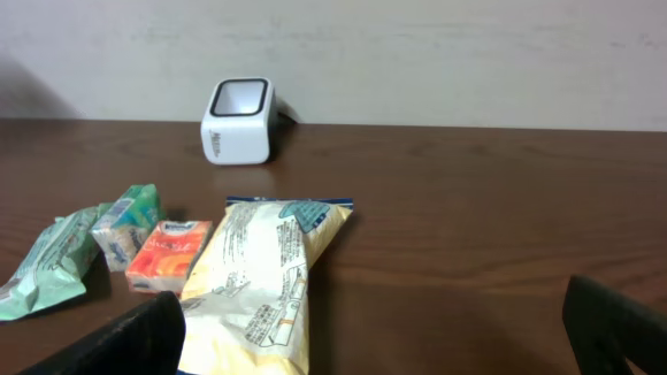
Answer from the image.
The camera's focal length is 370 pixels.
Q1. What is the length of the teal packet @ <123, 228> at its widest or tallest, whichever is longer?
A1. ~7.7 cm

Q2. With the gripper opened to 2 cm, will the teal packet @ <123, 228> fit between the fingers? Write 1 for yes and 0 for no.
A2. 0

Q3. what depth is the orange packet @ <175, 243> at
A3. ~32.9 cm

